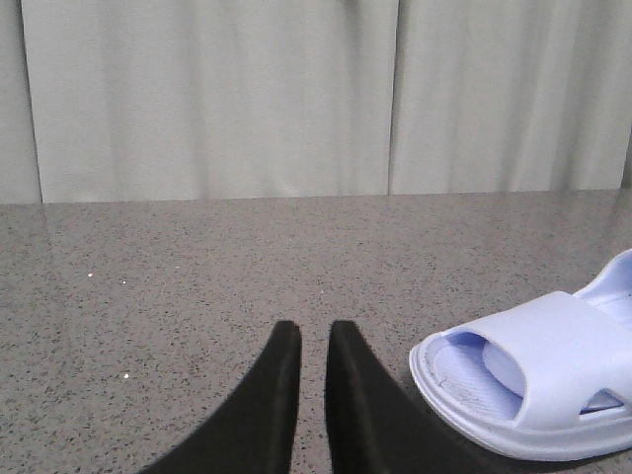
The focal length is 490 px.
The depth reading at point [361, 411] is 7.7 centimeters.
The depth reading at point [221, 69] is 59.0 centimeters.
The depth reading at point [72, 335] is 34.6 centimeters.
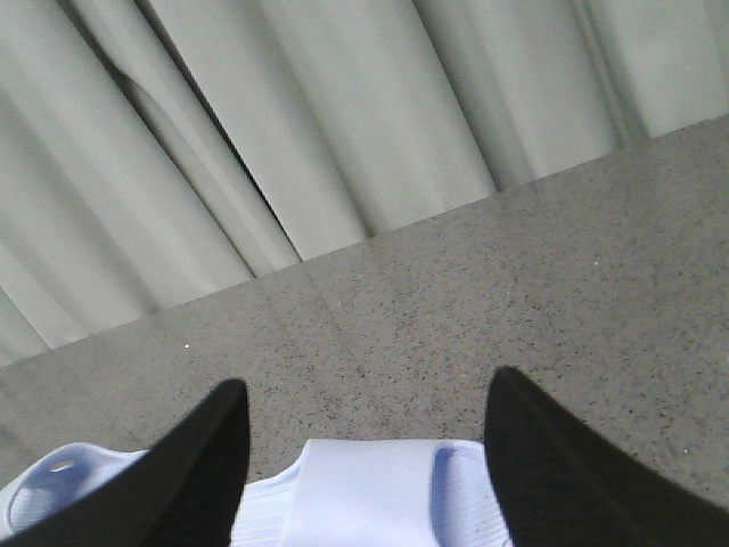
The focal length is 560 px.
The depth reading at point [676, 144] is 57.2 centimeters.
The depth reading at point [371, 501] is 29.5 centimeters.
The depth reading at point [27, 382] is 80.3 centimeters.
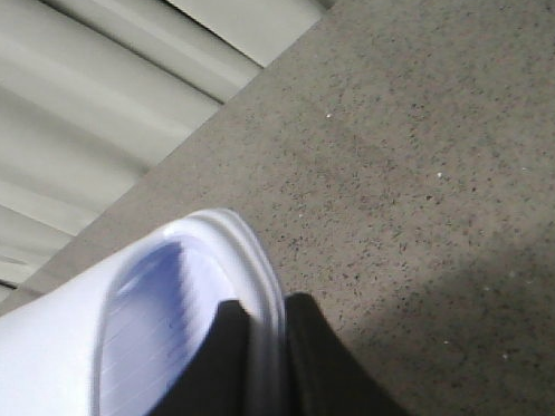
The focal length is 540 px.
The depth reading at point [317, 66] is 53.1 centimeters.
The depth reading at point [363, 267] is 38.0 centimeters.
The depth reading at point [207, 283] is 15.6 centimeters.
